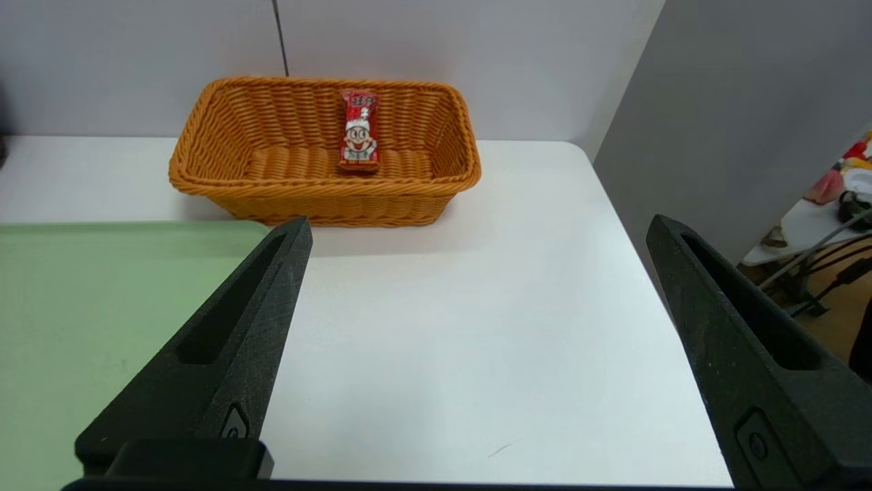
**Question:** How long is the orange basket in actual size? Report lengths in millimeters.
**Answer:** 294

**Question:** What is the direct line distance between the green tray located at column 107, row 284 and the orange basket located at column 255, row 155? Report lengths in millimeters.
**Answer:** 212

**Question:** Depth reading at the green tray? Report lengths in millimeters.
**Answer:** 413

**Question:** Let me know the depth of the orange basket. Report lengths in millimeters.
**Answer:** 537

